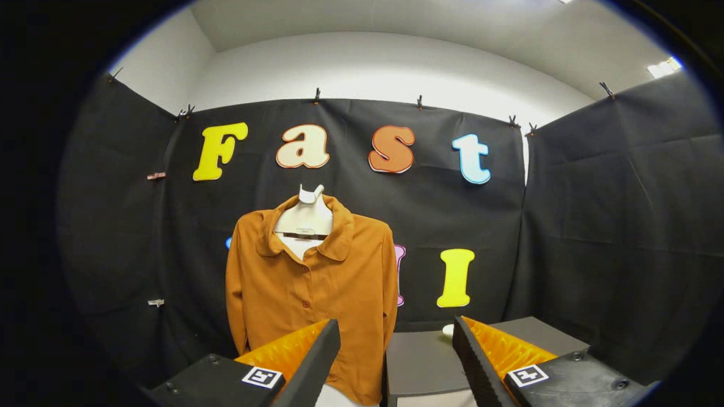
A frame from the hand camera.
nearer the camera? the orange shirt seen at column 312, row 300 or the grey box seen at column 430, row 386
Pretty sure it's the grey box.

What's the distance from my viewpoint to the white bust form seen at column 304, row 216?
563 millimetres, roughly.

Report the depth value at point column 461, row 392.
Close to 284 millimetres.

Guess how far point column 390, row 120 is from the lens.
Around 1034 millimetres.

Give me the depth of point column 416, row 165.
That's 1001 millimetres.

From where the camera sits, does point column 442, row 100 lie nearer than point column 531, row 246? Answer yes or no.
no

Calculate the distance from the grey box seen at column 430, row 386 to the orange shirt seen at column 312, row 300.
Around 347 millimetres.

